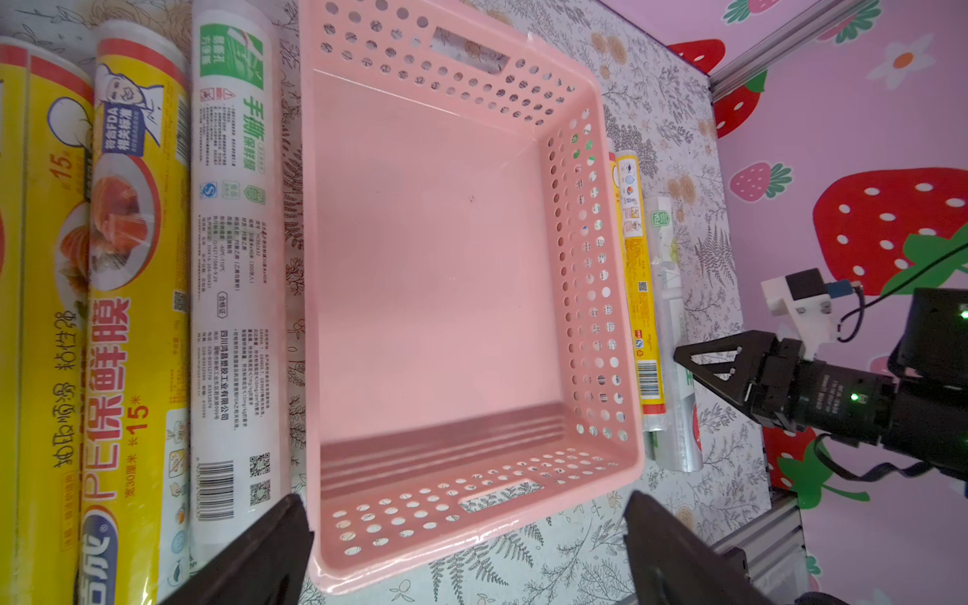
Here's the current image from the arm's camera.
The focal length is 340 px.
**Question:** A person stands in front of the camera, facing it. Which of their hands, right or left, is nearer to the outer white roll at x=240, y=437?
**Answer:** right

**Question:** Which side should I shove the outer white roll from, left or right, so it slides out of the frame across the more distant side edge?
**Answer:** left

